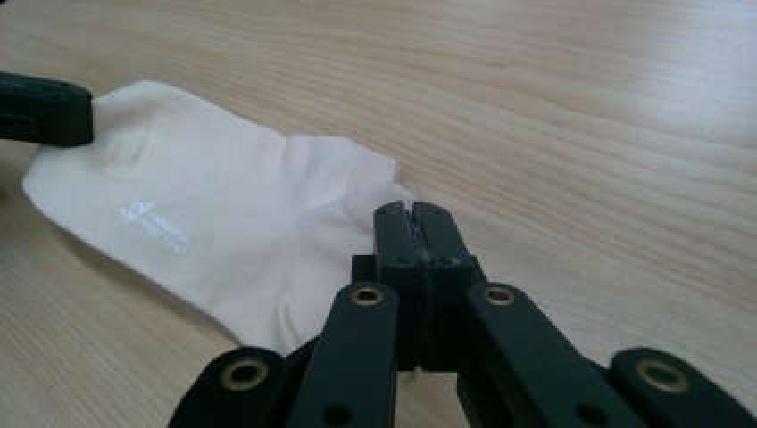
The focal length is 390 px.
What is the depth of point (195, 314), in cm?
14.6
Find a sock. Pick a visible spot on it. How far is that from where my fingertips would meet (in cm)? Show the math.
Where the fingertips would meet: pixel (408, 236), depth: about 11.2 cm
Sock: pixel (227, 205), depth: about 16.7 cm
Ahead = object depth - fingertip depth = 16.7 - 11.2 = 5.5 cm
Right of the fingertips: about -7.4 cm
Down from the fingertips: about -1.0 cm
Straight-line distance = sqrt(ahead^2 + right^2 + down^2) = sqrt(5.5^2 + (-7.4)^2 + (-1.0)^2) = 9.3 cm
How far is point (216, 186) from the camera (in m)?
0.176
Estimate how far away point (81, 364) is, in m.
0.147
